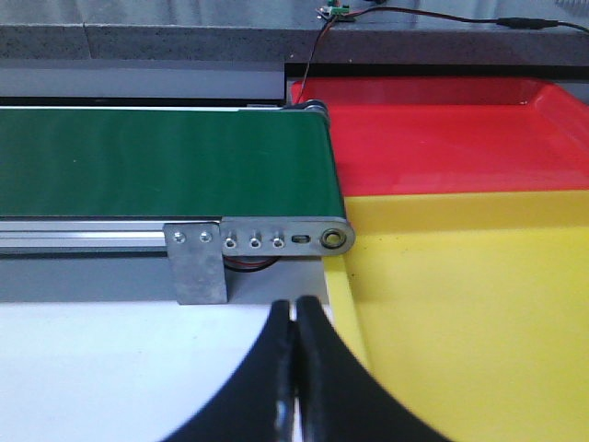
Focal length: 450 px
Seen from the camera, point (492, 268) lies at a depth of 34 centimeters.
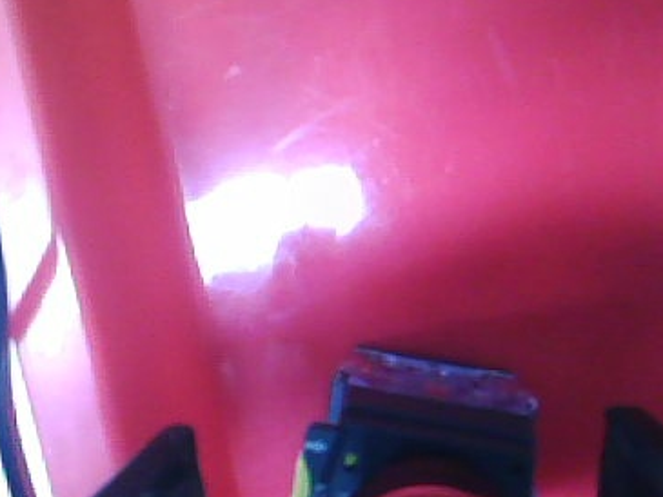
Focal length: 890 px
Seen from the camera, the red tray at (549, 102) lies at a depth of 17 centimeters.
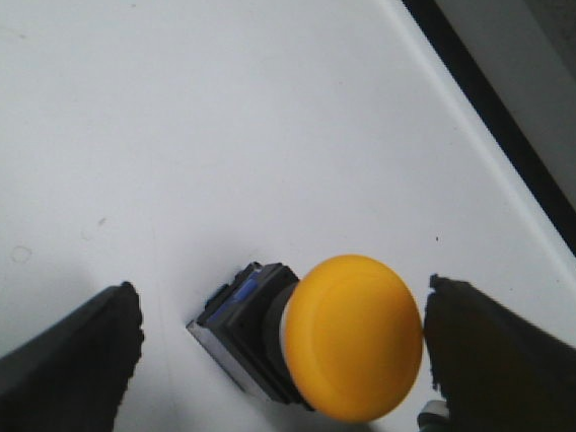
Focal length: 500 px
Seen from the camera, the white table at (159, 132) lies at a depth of 19 centimeters.
